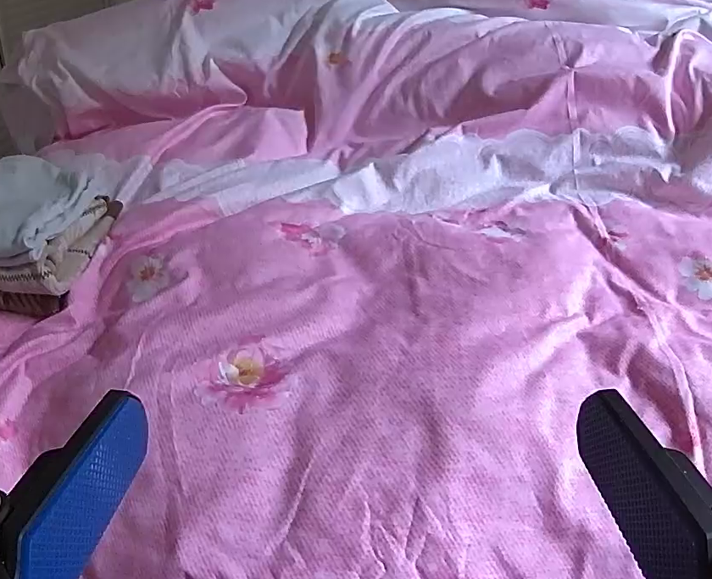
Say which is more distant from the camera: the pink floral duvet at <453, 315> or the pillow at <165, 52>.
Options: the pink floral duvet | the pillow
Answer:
the pillow
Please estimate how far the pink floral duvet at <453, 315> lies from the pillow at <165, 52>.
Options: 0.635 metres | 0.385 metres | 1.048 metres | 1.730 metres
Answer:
0.635 metres
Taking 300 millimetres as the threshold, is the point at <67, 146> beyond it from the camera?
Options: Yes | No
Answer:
Yes
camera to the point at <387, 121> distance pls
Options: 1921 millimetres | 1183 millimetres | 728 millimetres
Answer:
728 millimetres
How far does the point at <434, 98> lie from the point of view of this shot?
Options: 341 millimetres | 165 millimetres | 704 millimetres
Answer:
704 millimetres
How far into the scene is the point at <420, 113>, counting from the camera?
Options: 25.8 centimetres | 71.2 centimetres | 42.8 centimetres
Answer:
71.2 centimetres
